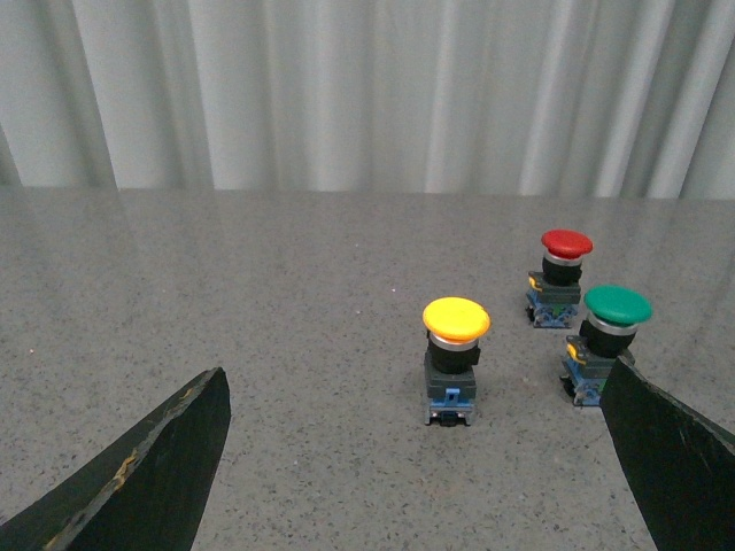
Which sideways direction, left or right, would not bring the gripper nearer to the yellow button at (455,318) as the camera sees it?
Left.

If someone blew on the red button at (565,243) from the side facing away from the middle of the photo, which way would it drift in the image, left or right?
Left.

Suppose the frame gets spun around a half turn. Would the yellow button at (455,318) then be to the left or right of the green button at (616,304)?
Right.

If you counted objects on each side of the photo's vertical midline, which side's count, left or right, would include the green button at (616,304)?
Right.

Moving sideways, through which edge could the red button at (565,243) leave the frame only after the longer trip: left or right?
Left.

